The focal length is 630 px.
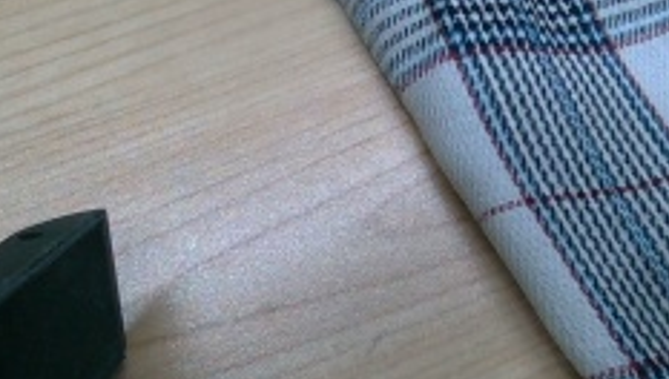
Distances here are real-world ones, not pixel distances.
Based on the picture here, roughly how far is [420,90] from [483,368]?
48 millimetres

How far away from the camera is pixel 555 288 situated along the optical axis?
3.77 inches

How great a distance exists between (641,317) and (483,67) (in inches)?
1.94

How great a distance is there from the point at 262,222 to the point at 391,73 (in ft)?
0.12

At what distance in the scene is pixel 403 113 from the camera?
0.384 feet

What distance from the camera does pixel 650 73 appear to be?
113 mm

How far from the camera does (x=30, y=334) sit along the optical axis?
0.07 metres

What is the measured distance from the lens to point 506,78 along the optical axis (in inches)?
4.26

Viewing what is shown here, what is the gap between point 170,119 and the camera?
0.388 ft

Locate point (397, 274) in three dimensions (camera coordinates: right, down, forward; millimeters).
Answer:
(11, 14, 103)

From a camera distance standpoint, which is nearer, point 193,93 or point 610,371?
point 610,371

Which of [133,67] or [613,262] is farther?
[133,67]

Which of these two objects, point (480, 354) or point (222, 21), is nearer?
point (480, 354)

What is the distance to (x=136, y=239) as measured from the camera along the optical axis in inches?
4.24

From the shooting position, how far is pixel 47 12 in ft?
0.43

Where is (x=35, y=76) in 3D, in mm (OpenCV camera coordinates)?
(-58, -22, 123)

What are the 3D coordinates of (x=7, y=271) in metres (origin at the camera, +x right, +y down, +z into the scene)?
(-0.036, 0.009, 0.069)

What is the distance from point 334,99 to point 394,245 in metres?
0.03

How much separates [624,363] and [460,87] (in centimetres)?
5.1

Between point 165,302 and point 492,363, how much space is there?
0.05m

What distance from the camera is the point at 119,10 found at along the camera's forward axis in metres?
0.13
